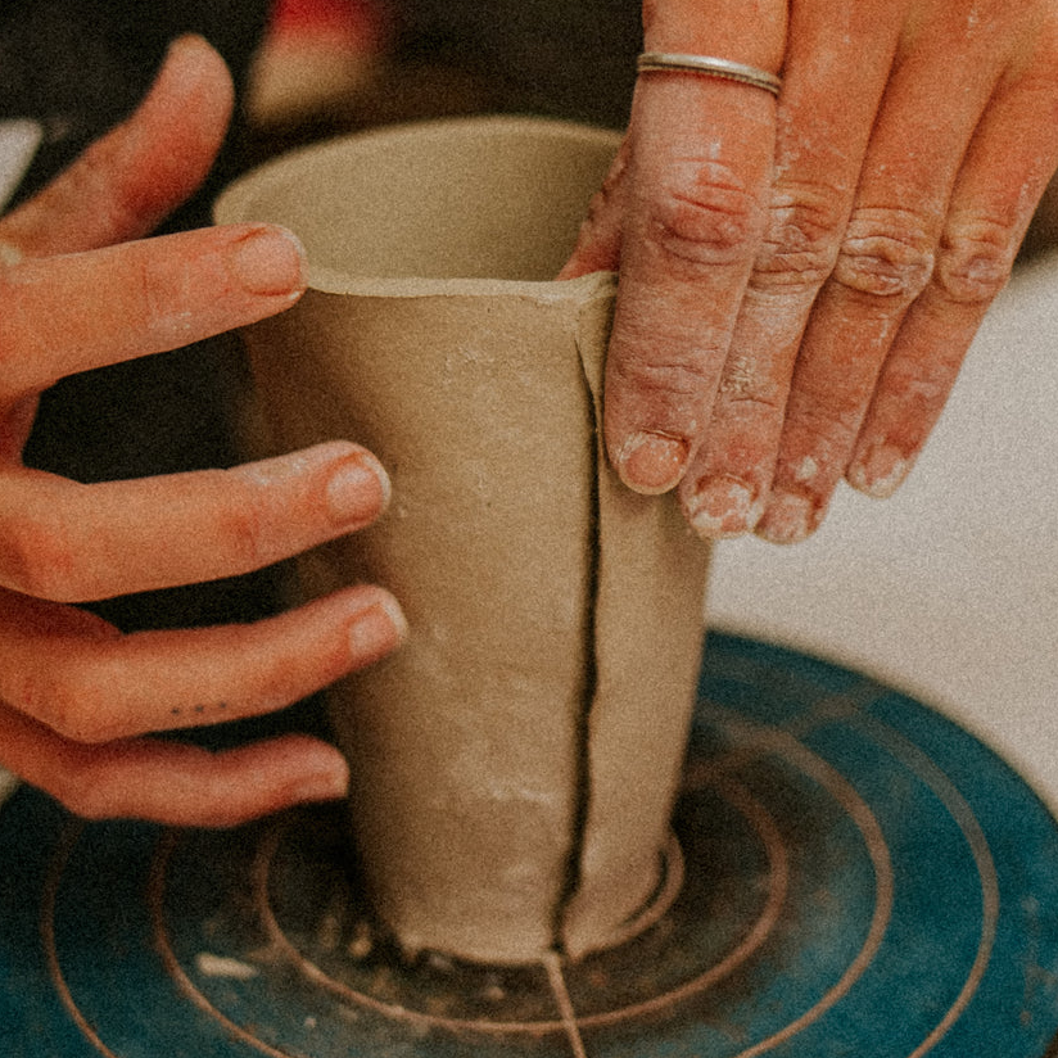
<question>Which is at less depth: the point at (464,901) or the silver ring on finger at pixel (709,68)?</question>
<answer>the silver ring on finger at pixel (709,68)</answer>
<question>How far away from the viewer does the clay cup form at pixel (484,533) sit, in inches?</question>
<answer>13.9 in</answer>
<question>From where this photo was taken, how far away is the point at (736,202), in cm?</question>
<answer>32.6 cm</answer>
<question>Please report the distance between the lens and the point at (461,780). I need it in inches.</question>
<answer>14.8 in</answer>
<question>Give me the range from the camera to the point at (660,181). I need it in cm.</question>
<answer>32.6 cm</answer>
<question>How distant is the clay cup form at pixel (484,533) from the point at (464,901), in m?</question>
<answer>0.070 m</answer>
